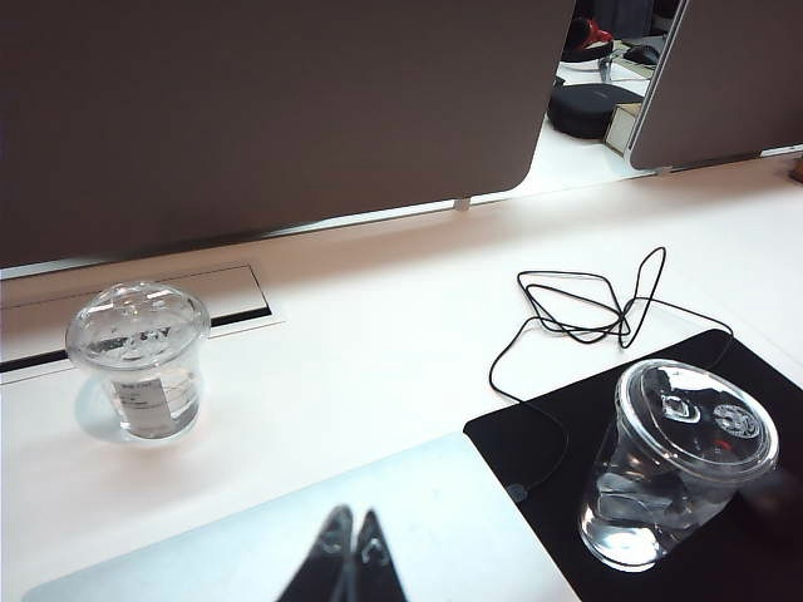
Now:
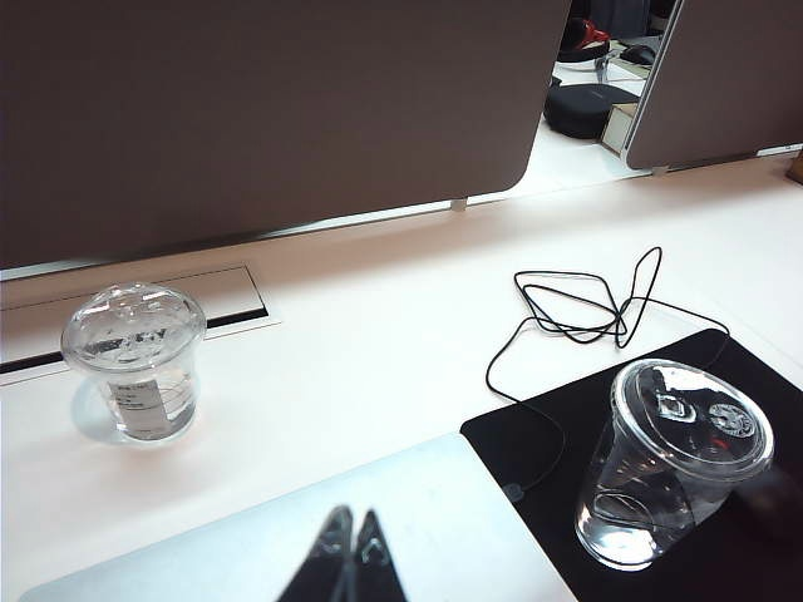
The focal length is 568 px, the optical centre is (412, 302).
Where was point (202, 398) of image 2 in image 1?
[205, 397]
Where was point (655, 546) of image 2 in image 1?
[658, 546]
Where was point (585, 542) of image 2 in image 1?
[588, 542]
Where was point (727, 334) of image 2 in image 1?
[730, 334]
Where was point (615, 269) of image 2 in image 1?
[618, 269]
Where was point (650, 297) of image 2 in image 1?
[654, 298]
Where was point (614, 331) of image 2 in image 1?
[617, 331]
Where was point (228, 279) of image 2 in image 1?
[232, 278]
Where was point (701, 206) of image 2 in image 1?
[705, 206]
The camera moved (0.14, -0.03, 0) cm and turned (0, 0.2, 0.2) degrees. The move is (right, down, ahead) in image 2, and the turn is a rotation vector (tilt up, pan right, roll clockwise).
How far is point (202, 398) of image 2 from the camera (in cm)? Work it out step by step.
In image 1: (205, 397)
Lens distortion: small
Corrected for the turn = (205, 397) rotated by (0, -0.2, -0.2) degrees = (203, 398)
Disparity in x = 203 - 202 = 1 px, too small to triangulate
Estimated depth ≈ 51.0 cm
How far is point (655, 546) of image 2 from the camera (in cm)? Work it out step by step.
In image 1: (658, 546)
Lens distortion: small
Corrected for the turn = (658, 546) rotated by (0, -0.2, -0.2) degrees = (656, 545)
Disparity in x = 656 - 655 = 1 px, too small to triangulate
Estimated depth ≈ 39.9 cm
